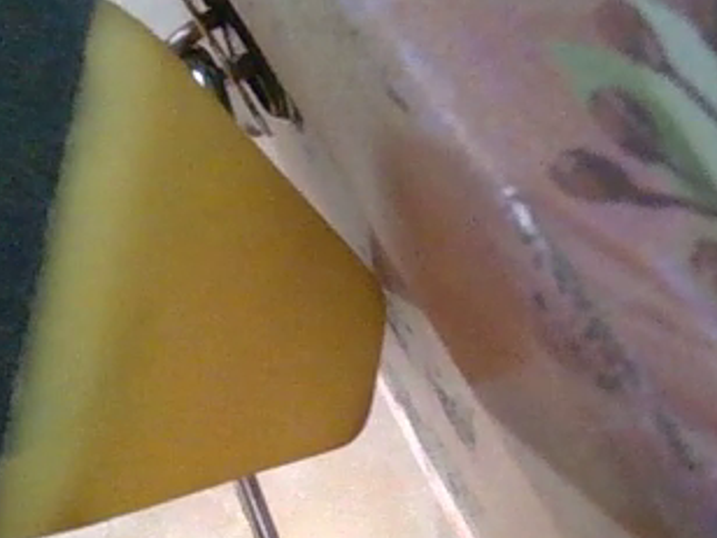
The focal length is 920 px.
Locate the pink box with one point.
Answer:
[690, 271]

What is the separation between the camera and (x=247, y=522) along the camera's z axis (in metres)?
0.151

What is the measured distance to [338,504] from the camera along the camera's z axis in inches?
5.90

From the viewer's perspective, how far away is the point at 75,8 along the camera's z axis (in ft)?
0.186

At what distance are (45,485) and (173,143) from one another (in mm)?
23

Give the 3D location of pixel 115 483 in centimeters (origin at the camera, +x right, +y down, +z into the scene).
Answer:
(-1.6, 1.4, 5.8)

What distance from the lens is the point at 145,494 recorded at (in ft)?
0.197

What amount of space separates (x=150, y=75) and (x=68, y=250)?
1.2cm

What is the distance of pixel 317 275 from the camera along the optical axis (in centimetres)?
7.4

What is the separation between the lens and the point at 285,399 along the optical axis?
72 mm

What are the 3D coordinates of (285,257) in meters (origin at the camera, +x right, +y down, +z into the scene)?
(-0.006, -0.001, 0.070)

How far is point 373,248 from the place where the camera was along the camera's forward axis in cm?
8.4

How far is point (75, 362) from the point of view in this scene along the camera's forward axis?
55 mm
